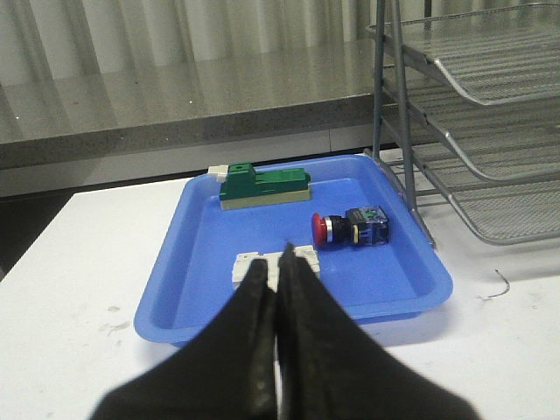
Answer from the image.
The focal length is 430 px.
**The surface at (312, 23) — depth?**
Approximately 1228 mm.

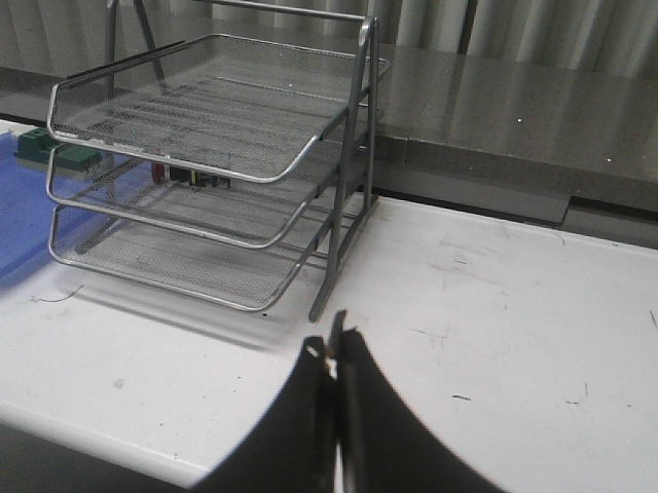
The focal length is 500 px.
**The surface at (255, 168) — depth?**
Approximately 436 mm.

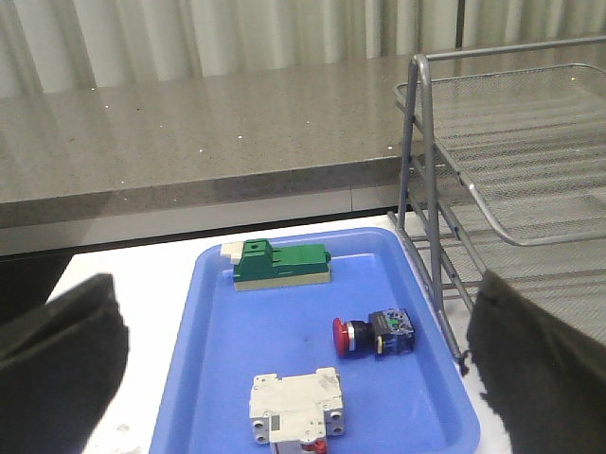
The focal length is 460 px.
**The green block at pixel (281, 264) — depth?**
Approximately 561 mm.

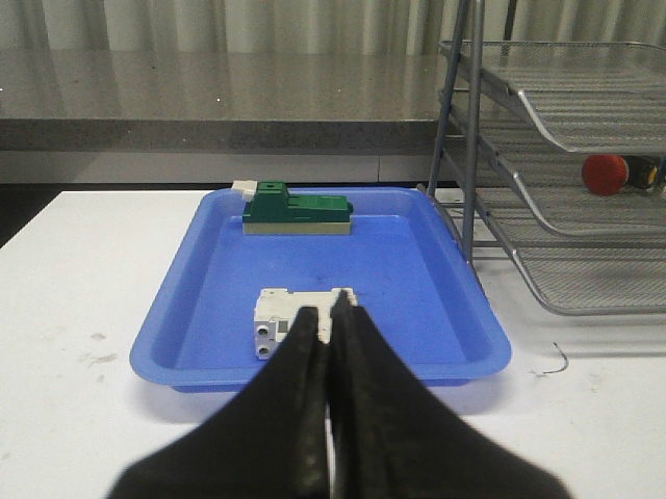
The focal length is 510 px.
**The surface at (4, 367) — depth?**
Approximately 373 mm.

